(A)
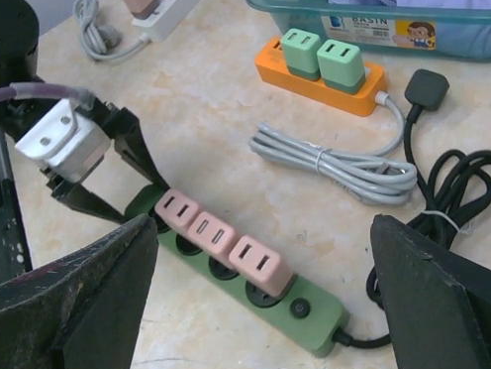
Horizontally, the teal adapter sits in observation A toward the right.
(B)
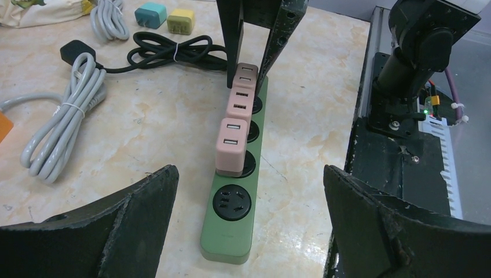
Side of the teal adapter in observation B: left.
